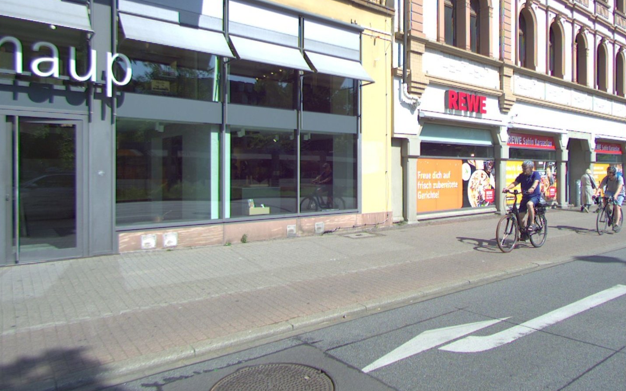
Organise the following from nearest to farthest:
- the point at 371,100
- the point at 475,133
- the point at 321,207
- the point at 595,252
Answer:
1. the point at 595,252
2. the point at 371,100
3. the point at 321,207
4. the point at 475,133

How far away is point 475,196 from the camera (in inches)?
549

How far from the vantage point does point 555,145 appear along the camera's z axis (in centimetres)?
1705

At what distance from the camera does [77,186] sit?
7.16 metres

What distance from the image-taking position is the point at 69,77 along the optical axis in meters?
6.81

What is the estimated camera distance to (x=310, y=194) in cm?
1226

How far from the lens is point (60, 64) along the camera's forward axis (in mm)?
7268

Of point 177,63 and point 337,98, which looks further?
point 337,98

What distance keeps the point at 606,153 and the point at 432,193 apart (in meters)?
16.1

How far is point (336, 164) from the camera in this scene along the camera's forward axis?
11434mm

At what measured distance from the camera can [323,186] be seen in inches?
569

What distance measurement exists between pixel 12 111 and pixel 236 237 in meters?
4.11

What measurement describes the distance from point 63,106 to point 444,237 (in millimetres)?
7681

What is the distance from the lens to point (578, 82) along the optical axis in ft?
56.7

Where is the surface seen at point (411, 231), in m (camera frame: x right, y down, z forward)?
(2.40, 0.84, 10.41)

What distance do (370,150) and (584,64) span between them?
1366 cm

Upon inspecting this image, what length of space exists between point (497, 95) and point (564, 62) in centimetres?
526

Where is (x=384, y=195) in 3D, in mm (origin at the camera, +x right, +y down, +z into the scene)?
(1887, -5, 11229)

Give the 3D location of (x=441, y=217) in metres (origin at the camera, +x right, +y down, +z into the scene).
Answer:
(3.90, 0.63, 12.90)

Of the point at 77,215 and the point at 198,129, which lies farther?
the point at 198,129

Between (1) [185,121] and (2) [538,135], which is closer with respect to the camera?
(1) [185,121]

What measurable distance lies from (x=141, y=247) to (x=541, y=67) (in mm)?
15286

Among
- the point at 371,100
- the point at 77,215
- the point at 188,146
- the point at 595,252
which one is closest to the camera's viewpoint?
the point at 77,215
